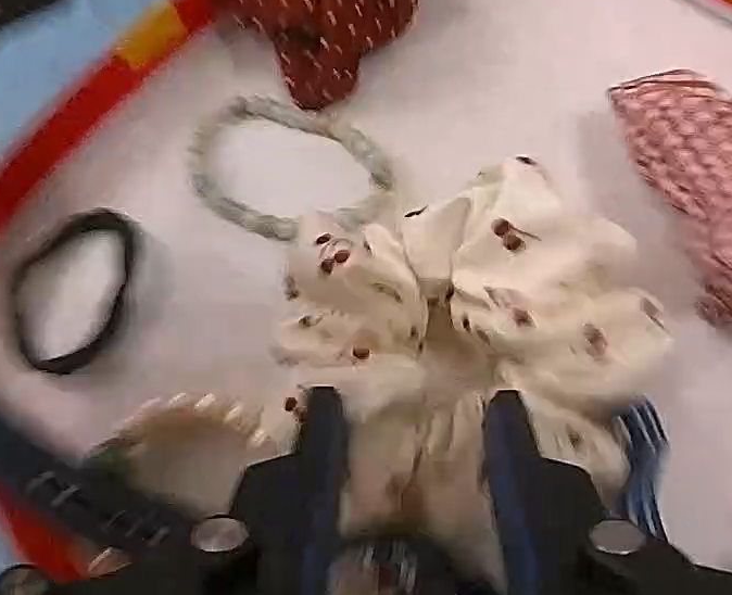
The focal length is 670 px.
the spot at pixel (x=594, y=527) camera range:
0.082 meters
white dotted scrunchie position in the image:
(x=476, y=290)
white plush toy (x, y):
White plush toy not visible
